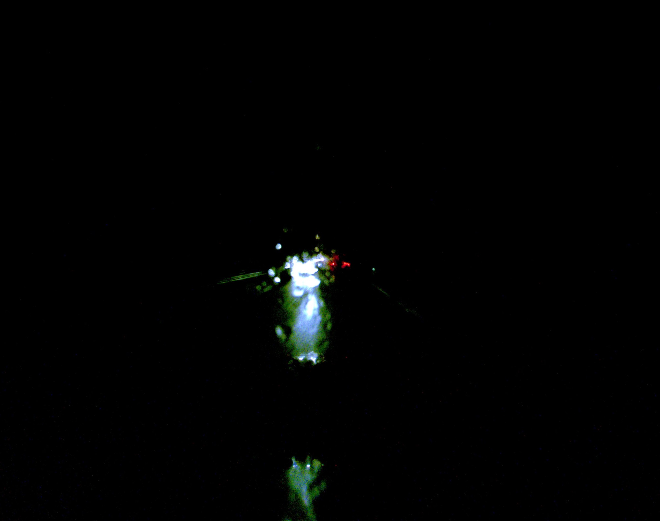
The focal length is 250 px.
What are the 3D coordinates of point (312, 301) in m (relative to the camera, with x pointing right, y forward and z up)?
(-0.81, 8.83, -1.48)

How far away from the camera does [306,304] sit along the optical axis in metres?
7.99

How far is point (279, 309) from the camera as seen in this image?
7.35m

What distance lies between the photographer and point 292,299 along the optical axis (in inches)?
362

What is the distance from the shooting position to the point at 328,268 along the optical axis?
102 feet

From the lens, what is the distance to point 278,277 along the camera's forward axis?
894 inches

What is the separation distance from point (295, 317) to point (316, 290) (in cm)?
529

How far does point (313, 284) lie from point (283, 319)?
7.75 metres

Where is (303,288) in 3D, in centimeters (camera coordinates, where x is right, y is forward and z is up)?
(-154, 1225, -145)

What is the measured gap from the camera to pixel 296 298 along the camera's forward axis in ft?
31.3

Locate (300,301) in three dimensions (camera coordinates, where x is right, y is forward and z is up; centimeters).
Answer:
(-120, 871, -147)

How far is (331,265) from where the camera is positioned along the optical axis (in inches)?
1232

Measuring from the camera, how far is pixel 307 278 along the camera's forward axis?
25.6 meters

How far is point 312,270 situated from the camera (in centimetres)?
2585
